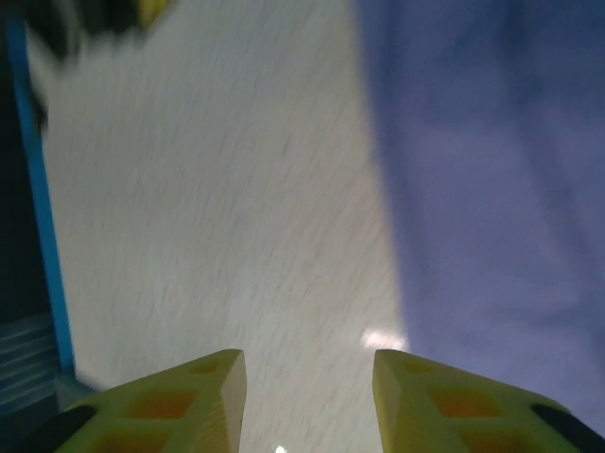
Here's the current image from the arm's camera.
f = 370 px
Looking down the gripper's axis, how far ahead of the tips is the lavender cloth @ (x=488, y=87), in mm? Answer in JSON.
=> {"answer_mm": 132}
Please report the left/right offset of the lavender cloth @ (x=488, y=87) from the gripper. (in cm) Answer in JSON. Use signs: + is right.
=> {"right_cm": 9.2}
